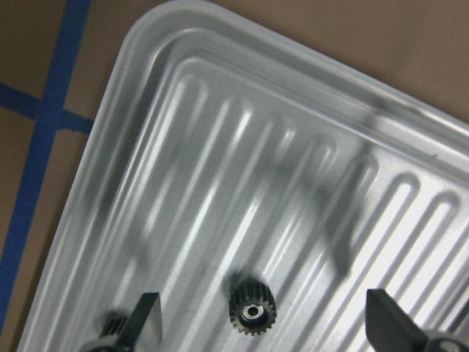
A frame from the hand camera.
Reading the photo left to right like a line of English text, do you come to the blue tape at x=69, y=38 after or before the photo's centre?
Before.
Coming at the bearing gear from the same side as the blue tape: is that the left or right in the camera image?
Left.
